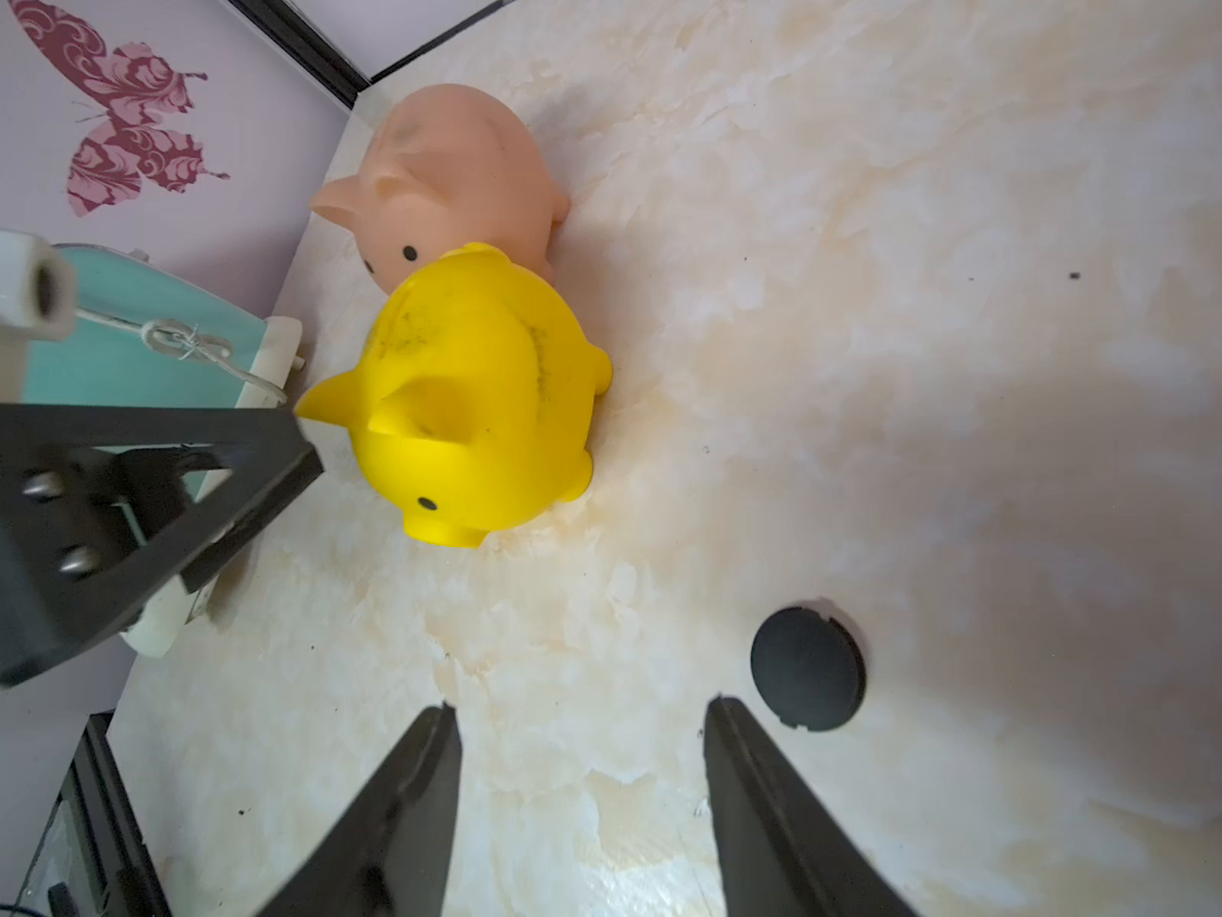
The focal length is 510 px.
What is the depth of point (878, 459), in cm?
18.1
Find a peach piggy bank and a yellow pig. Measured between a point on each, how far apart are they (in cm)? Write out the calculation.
Peach piggy bank: at (454, 183), depth ~ 24.8 cm
Yellow pig: at (464, 399), depth ~ 18.2 cm
Difference across the image ~ 10.4 cm
Depth difference = 24.8 - 18.2 = 6.6 cm
Straight-line distance = sqrt(difference across the image**2 + depth difference**2) = sqrt(10.4**2 + 6.6**2) = 12.3 cm
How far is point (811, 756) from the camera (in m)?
0.167
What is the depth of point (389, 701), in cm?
28.8
